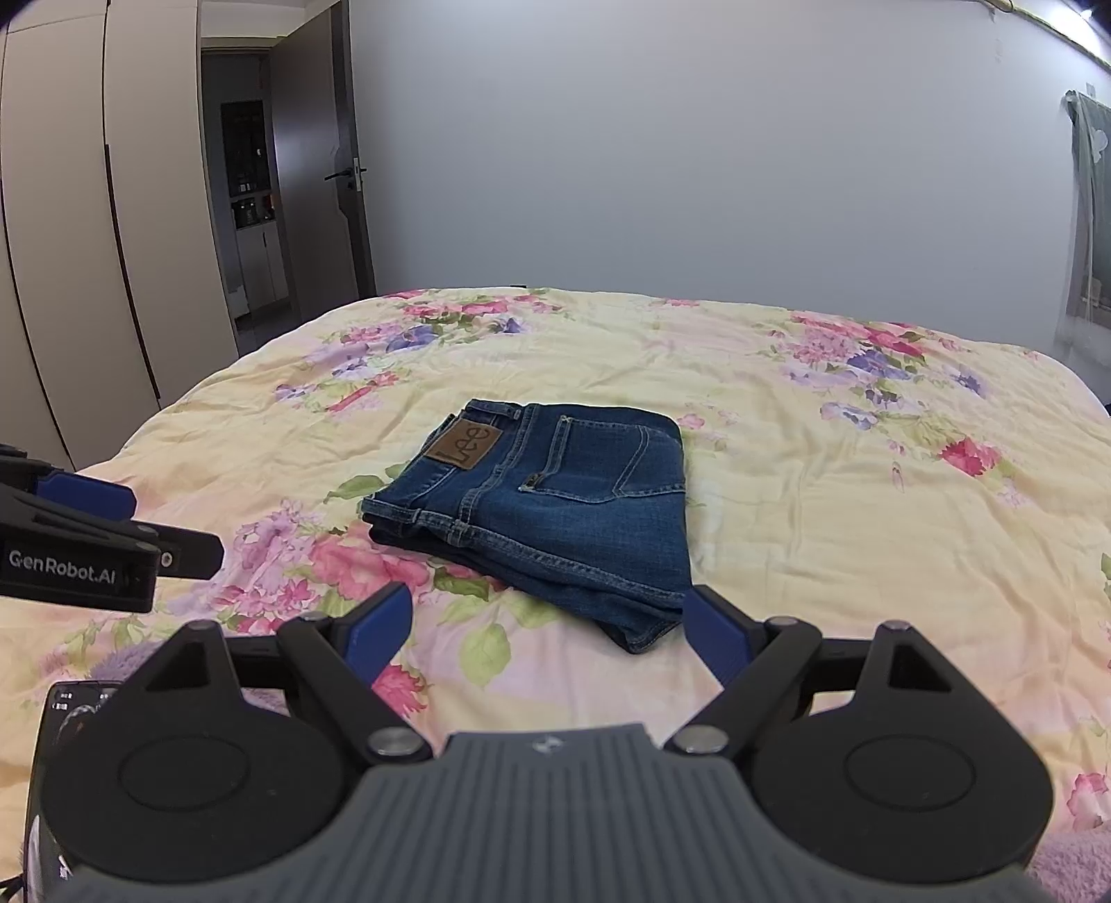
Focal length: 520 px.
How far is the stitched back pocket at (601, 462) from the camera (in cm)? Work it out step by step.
Physical size ≈ 12.5 cm
Edge pixels: (548, 456), (682, 472)
Size in the image = sqrt((682 - 548)^2 + (472 - 456)^2) = 135 px
Distance = focal length * physical size / size in the image = 520 * 12.5 / 135 = 48.1 cm
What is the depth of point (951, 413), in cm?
55.1
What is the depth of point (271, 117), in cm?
206.7
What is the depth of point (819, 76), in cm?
133.9
